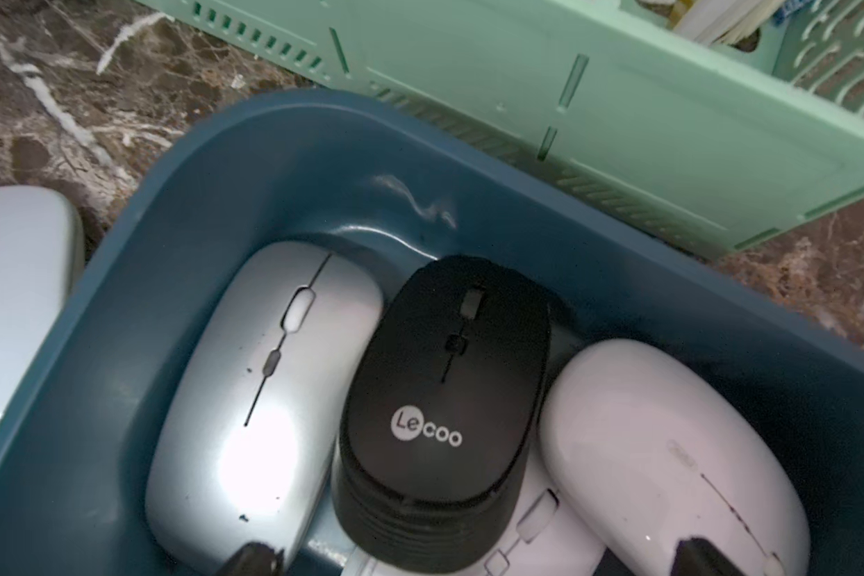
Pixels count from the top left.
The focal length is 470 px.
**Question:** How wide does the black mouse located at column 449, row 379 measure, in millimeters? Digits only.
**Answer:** 54

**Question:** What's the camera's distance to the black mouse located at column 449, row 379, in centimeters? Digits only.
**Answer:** 13.9

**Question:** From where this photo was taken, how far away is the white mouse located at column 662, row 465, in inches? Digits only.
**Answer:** 5.5

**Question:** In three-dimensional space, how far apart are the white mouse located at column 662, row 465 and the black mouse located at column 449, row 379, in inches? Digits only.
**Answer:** 2.7

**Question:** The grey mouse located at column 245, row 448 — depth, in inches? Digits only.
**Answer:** 5.9

